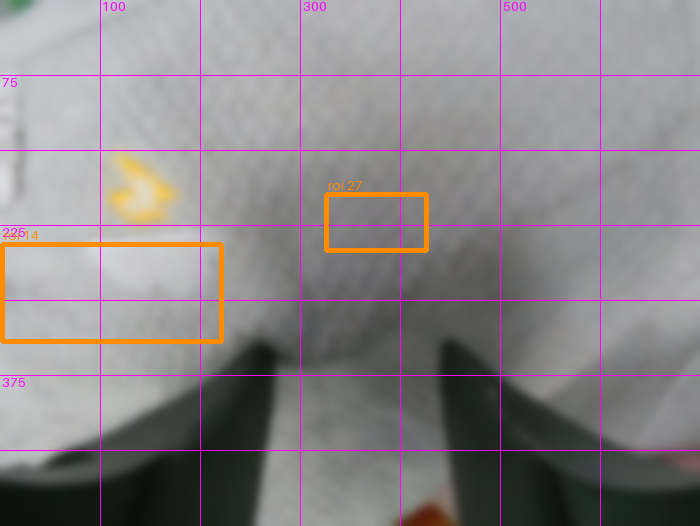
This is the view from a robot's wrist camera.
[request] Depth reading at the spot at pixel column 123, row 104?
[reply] 13.7cm
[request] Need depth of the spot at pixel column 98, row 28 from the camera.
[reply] 14.1cm
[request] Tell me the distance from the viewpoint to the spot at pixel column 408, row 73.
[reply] 13.7cm
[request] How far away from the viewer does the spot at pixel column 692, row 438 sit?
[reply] 14.5cm
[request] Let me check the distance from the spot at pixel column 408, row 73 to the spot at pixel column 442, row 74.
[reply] 0.8cm
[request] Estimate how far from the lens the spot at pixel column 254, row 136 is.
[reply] 13.4cm
